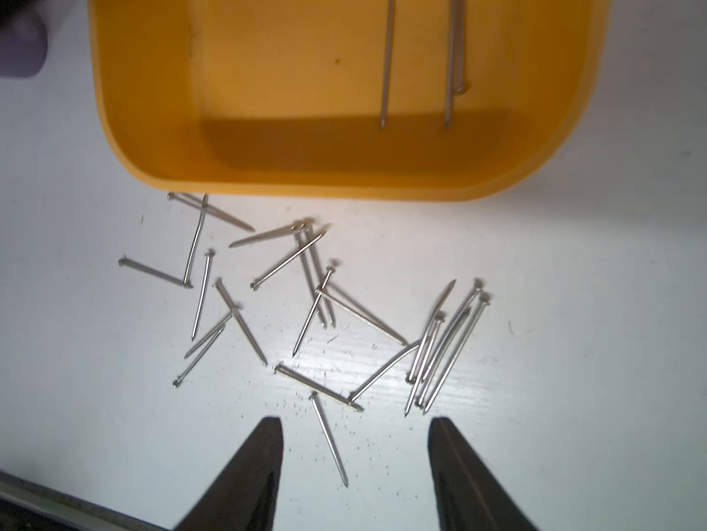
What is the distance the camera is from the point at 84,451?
0.31 m

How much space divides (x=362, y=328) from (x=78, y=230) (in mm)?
273

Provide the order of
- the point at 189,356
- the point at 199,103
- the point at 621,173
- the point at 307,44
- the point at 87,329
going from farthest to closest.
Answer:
1. the point at 87,329
2. the point at 189,356
3. the point at 199,103
4. the point at 307,44
5. the point at 621,173

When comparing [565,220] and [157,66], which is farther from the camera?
[157,66]

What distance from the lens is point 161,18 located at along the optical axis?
0.630 ft

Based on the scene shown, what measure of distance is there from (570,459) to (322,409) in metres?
0.17

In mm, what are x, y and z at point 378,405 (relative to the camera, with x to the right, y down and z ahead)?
(18, 96, 218)

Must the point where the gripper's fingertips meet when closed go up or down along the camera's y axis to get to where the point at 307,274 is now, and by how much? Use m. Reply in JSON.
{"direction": "up", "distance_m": 0.044}

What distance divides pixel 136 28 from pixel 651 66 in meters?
0.29

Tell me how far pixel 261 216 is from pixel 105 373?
224mm

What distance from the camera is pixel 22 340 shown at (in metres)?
0.31

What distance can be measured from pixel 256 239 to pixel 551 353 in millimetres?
211

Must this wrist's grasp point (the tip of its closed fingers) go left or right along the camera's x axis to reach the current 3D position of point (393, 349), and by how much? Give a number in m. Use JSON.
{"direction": "right", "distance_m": 0.027}

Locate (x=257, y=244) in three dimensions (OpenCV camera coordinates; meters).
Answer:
(-0.073, -0.015, 0.226)

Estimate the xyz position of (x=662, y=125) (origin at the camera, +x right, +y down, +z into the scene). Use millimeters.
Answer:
(163, -69, 156)

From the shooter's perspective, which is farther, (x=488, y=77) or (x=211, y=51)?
(x=211, y=51)

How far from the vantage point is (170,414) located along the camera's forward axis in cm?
27.2

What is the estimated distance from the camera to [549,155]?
115 millimetres

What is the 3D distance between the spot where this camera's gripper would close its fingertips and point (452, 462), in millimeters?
31

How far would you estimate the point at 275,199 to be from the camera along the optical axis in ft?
0.71

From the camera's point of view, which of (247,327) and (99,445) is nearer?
(247,327)

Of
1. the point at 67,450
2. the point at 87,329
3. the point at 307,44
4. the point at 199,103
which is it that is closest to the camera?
the point at 307,44

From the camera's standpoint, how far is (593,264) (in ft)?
0.57

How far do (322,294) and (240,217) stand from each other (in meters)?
0.09

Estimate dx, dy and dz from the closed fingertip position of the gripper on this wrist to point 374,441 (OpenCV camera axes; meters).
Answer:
(0.014, 0.073, 0.128)

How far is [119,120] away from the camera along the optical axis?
173 mm

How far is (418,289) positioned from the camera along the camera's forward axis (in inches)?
7.87
